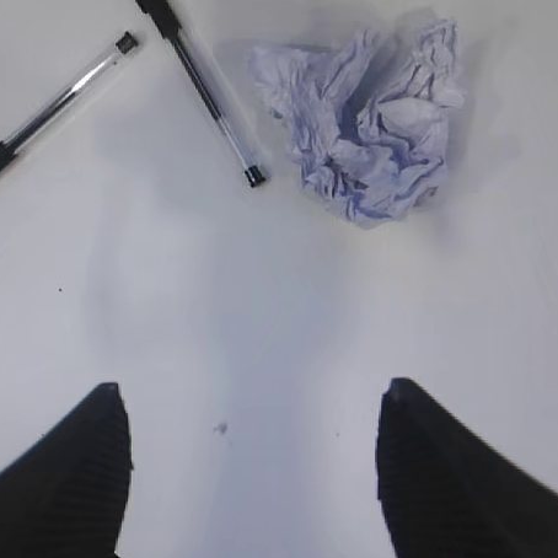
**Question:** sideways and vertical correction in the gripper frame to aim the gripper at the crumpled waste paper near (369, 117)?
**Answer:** 55 millimetres to the right, 27 millimetres up

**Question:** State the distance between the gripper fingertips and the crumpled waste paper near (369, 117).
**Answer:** 172 millimetres

